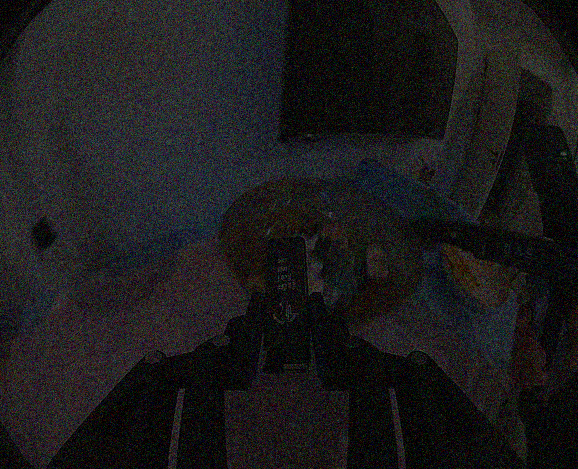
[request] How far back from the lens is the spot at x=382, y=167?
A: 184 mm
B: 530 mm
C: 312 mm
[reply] B
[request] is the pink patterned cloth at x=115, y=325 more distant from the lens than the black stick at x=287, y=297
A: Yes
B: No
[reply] A
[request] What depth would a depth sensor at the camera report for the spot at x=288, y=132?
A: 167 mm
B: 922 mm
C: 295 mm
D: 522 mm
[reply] C
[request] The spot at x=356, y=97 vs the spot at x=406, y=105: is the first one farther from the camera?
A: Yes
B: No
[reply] B
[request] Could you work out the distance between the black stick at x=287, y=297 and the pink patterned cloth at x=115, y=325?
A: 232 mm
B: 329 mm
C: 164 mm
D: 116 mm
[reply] A
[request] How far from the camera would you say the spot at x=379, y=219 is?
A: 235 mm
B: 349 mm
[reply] B
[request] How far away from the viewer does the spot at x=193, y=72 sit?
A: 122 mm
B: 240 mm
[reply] B
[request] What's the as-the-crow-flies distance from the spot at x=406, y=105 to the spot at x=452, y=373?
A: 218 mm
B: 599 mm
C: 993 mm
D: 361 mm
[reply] B
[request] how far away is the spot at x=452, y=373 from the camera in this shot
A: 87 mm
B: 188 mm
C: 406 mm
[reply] B
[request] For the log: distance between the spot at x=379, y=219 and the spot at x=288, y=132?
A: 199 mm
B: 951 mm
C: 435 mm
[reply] A
